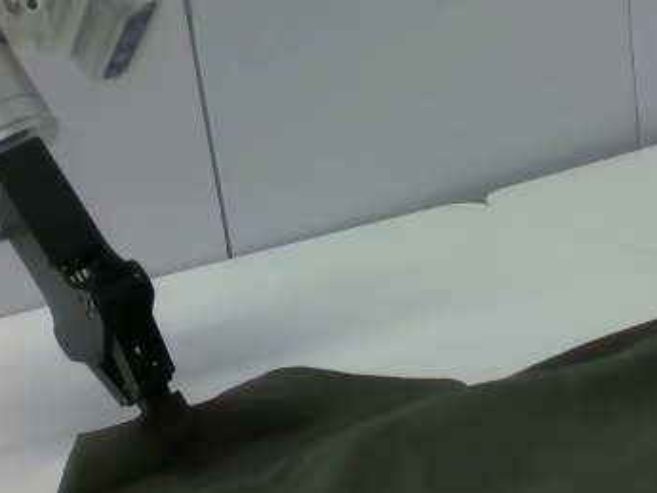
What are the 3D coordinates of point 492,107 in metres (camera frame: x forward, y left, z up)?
(0.994, -0.142, 0.121)

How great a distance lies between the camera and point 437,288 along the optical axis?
0.767 m

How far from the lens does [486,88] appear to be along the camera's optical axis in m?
0.987

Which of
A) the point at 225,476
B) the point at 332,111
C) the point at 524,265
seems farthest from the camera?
the point at 332,111

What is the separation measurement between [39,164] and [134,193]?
333 mm

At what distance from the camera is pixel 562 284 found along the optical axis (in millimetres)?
735

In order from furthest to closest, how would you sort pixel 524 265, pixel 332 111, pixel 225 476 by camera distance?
pixel 332 111 → pixel 524 265 → pixel 225 476

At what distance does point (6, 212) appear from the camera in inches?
21.67

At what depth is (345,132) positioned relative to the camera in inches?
37.07

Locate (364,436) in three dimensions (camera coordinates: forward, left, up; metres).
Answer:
(0.518, -0.016, -0.085)

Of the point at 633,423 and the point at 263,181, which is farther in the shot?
the point at 263,181

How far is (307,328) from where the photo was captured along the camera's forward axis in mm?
728

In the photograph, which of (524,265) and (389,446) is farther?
(524,265)

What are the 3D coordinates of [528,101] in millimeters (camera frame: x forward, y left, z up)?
(1008, -176, 128)

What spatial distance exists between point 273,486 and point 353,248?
1.349ft

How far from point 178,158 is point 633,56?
0.436 metres

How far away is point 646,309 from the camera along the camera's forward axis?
2.186 ft

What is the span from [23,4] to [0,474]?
0.239 m

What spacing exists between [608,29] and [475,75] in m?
0.141

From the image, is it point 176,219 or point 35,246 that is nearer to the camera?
point 35,246

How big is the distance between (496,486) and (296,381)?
5.97 inches

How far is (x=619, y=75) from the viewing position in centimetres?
104.2

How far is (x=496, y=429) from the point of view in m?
0.518
